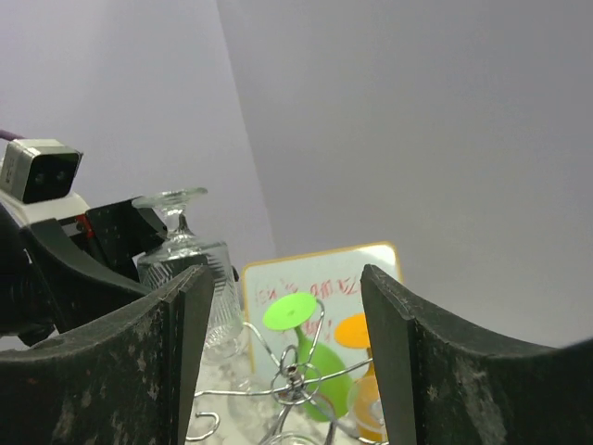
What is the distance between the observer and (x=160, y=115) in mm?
870

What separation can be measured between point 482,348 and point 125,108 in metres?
0.903

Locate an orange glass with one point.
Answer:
[364,379]

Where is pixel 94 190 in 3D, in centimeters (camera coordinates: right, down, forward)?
(-44.6, -7.6, 78.7)

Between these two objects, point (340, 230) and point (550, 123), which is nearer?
point (550, 123)

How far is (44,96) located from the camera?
69.8 centimetres

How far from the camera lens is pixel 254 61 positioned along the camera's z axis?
0.922 meters

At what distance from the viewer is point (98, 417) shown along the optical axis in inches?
2.63

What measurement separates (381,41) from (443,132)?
0.206 metres

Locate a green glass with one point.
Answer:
(326,378)

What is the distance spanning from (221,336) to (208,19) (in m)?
0.917

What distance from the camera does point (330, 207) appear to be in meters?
0.964

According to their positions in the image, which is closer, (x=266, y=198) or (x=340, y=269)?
(x=340, y=269)

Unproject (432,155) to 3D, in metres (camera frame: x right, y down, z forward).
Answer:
(0.260, -0.137, 0.710)

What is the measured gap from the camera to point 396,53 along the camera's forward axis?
669 millimetres

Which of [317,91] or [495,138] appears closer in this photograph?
[495,138]

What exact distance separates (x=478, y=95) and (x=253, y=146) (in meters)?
0.639

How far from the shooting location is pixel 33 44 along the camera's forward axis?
0.677 m

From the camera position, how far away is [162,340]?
9.5cm
